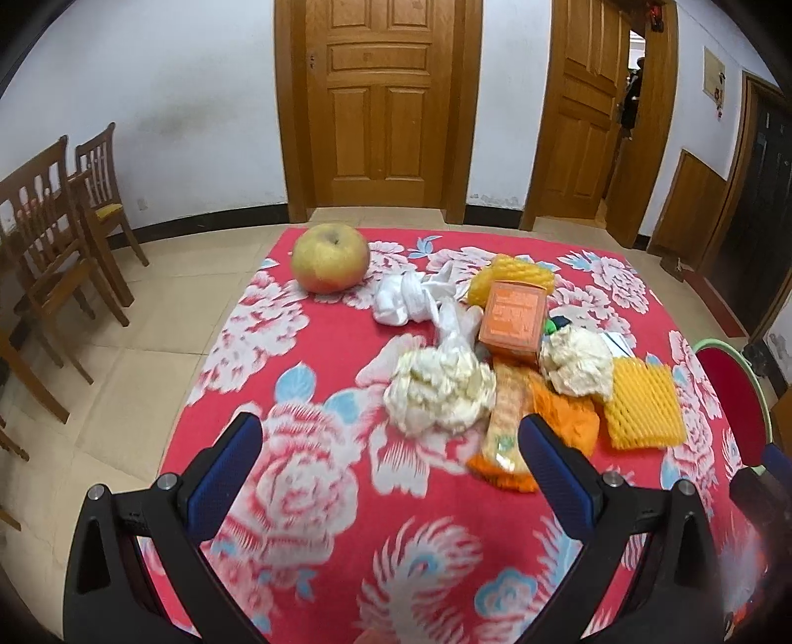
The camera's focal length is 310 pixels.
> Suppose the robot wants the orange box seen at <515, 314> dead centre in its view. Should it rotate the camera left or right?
Right
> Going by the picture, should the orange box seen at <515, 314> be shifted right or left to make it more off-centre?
Right
